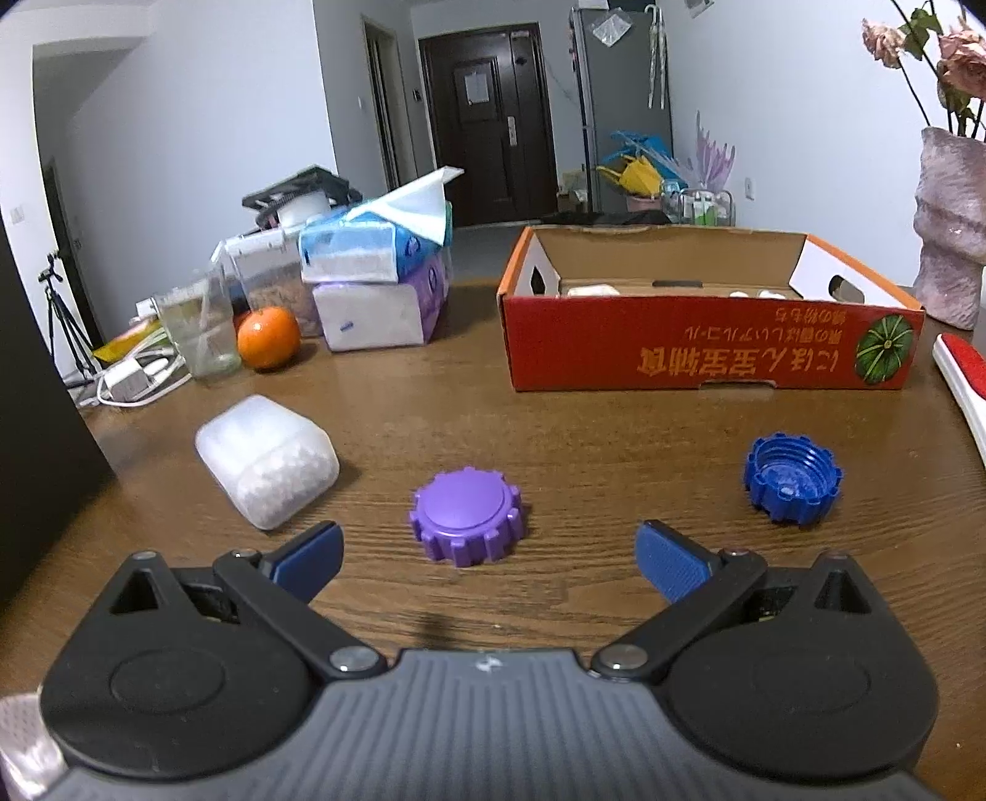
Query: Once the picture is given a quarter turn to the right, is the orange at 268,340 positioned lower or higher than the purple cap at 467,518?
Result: higher
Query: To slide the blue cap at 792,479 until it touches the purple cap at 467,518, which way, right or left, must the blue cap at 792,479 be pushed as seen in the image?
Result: left
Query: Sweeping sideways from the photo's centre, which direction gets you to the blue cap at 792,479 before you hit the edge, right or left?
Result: right
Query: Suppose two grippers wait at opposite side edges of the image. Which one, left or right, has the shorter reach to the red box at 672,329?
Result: right
